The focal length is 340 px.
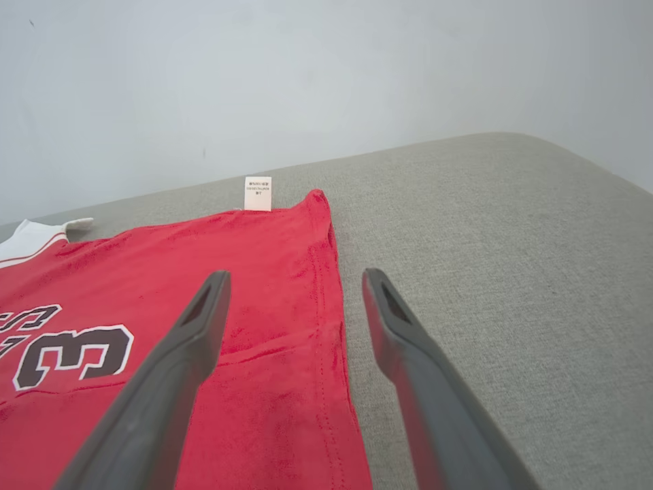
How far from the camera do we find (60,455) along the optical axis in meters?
0.163

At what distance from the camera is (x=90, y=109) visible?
0.546 metres

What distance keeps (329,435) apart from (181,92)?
22.48 inches

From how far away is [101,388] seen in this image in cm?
19.2

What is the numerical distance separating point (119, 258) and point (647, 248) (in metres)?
0.421

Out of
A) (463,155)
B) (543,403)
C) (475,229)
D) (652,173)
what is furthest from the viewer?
(652,173)

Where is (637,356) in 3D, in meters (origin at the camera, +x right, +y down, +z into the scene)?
(0.166, 0.059, 0.176)

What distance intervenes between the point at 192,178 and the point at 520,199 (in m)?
0.531

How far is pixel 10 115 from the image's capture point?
53.7cm

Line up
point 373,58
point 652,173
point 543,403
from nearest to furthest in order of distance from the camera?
point 543,403, point 373,58, point 652,173

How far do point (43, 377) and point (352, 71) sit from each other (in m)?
0.557

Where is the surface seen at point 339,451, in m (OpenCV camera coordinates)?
(0.006, 0.099, 0.152)

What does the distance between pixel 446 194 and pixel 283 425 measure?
0.252 meters

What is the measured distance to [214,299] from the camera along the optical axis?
94 mm

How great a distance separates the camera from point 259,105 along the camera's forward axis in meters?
0.569

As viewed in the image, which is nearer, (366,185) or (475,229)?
(475,229)

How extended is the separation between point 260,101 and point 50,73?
33.6cm

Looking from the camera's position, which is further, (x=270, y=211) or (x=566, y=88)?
(x=566, y=88)

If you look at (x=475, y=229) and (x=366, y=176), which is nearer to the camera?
(x=475, y=229)

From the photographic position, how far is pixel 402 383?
0.077 m

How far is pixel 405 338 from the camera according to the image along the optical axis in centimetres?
8.3

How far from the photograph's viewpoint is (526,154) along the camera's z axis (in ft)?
1.287

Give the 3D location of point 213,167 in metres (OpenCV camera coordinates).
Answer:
(-0.208, -0.143, 0.613)
